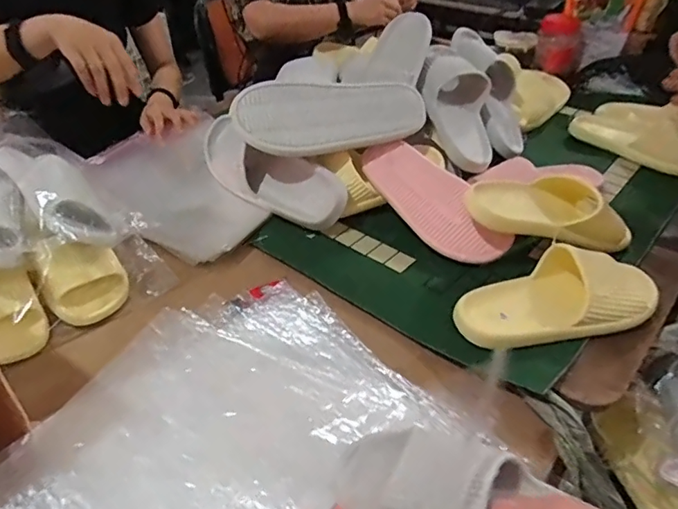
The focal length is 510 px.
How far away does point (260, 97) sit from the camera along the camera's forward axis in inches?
29.93

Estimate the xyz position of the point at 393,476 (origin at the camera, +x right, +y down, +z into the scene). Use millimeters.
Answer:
(45, 184, 423)

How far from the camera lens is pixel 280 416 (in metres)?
0.527

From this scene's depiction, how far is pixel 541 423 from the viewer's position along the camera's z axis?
1.784 ft

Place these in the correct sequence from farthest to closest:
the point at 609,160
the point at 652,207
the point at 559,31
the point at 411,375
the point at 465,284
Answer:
the point at 559,31
the point at 609,160
the point at 652,207
the point at 465,284
the point at 411,375

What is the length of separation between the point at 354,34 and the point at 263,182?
2.506 ft

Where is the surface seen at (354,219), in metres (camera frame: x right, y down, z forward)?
(0.025, -0.056, 0.813)

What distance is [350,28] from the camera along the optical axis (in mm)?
1385

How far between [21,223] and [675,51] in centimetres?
121.8

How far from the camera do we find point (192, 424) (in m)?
0.520

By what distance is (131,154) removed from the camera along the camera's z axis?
0.983 meters

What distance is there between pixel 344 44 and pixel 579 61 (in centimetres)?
62.6

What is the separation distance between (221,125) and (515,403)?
653mm

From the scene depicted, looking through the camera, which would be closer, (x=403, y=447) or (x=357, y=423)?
(x=403, y=447)

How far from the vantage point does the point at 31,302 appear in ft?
2.084

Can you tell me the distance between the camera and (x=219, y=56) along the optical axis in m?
1.725

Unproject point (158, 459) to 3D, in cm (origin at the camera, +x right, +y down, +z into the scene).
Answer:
(-17.6, 19.9, 48.8)

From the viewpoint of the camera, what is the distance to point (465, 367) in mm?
598

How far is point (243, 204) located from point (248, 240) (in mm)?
82

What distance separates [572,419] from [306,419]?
0.909 feet

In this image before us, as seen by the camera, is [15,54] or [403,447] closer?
[403,447]

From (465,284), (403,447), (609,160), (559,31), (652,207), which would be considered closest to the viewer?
(403,447)

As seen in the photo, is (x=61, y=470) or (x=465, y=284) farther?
(x=465, y=284)
